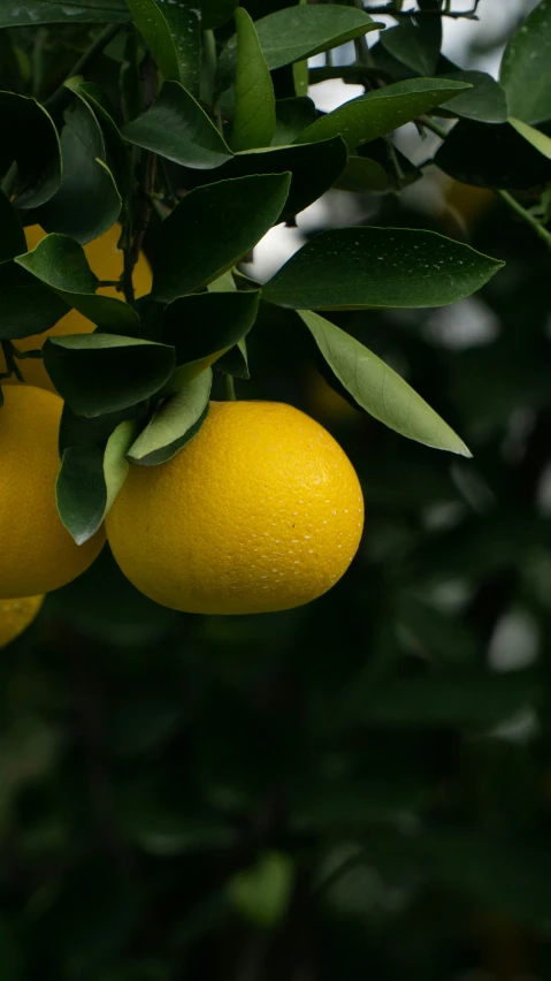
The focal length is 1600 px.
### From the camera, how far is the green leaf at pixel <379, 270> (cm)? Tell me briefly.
Around 56.6 cm.

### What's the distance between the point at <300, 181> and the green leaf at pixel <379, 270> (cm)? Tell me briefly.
I get 4.1 cm.

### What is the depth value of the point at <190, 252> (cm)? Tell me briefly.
55.6 cm.

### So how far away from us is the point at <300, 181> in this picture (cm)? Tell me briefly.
Approximately 56.3 cm.

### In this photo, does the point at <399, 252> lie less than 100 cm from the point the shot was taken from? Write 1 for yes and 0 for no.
1

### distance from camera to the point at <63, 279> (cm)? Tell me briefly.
Its depth is about 52.7 cm.

